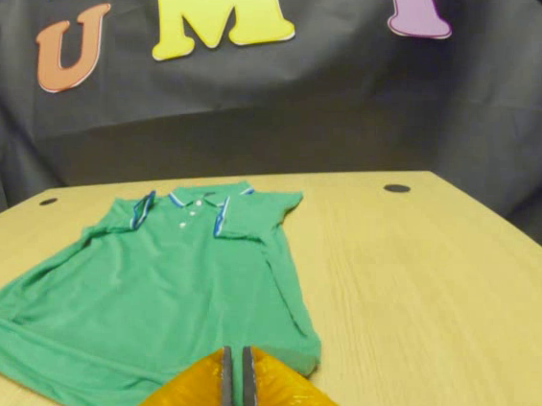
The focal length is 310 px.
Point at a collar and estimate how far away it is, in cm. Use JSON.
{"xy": [184, 194], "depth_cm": 61.4}
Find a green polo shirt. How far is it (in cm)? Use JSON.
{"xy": [167, 288], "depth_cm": 33.3}
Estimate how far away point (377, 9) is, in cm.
46.2
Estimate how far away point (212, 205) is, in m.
0.552
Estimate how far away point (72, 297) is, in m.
0.316
